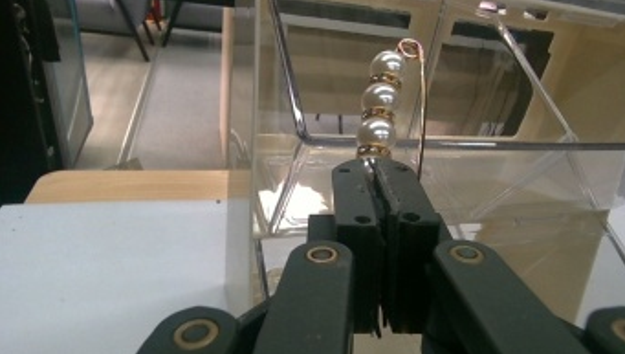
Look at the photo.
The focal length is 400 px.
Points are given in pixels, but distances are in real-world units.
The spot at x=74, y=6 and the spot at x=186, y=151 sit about 0.70m from each other.
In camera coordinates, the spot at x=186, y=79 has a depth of 2.68m.
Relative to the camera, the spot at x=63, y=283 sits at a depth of 0.32m.
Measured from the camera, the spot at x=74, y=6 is 1.60m away.
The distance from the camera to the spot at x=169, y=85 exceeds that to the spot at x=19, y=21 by 1.42m.
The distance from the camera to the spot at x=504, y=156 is 0.17m.
